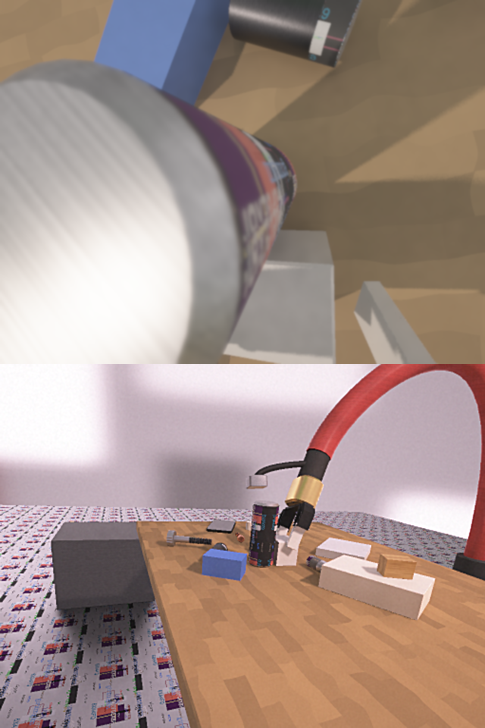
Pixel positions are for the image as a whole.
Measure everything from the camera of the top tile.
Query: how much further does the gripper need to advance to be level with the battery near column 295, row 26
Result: Approximately 49 mm.
